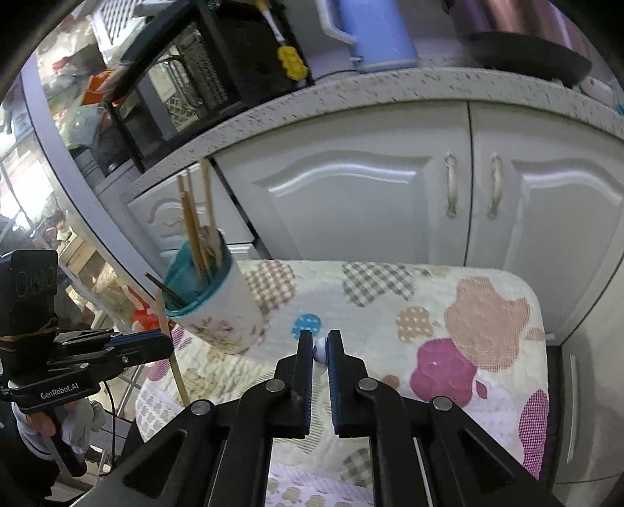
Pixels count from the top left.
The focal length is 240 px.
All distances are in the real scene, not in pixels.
How far is it from point 458,291 over to point 285,235?
=> Roughly 359 mm.
How far is it from point 245,273 over to point 273,184?
=> Roughly 175 mm.
How far is it from point 282,461 over to point 434,290?
=> Roughly 276 mm.
For this image, is the camera closer to point 245,273 or not, when compared with point 282,461?
=> no
